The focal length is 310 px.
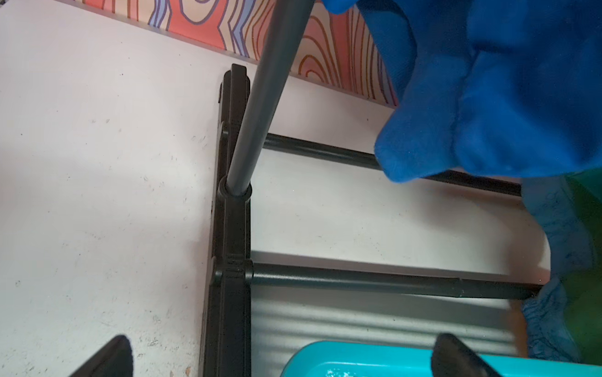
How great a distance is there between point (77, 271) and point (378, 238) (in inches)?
12.51

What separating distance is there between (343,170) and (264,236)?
6.19 inches

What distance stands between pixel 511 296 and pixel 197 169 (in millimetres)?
402

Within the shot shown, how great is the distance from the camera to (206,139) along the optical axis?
376 millimetres

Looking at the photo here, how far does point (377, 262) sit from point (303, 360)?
0.208 metres

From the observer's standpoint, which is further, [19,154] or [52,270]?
[19,154]

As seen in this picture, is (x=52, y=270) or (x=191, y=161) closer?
(x=52, y=270)

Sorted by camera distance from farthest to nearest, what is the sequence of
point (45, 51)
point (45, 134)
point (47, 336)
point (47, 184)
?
point (45, 51), point (45, 134), point (47, 184), point (47, 336)

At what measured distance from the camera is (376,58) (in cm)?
54.4

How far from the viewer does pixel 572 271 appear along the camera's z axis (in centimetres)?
37.7

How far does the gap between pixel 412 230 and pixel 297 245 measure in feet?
0.561

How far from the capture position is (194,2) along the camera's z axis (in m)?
0.454

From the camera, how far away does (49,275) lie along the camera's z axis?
0.241 meters

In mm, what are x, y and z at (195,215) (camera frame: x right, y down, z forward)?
(-111, 26, 316)

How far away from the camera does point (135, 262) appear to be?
27.1 centimetres

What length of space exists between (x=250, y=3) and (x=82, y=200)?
0.355m

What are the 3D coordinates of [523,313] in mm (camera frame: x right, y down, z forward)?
(271, 142, 401)

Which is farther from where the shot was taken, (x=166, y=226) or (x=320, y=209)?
(x=320, y=209)

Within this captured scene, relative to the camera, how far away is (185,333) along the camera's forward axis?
0.849 feet

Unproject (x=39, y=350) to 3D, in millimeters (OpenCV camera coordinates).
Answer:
(-190, 110, 215)

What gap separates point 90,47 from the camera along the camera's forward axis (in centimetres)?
38.4

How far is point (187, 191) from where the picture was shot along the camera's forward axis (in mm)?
327

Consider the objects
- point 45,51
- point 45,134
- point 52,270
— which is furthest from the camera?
point 45,51
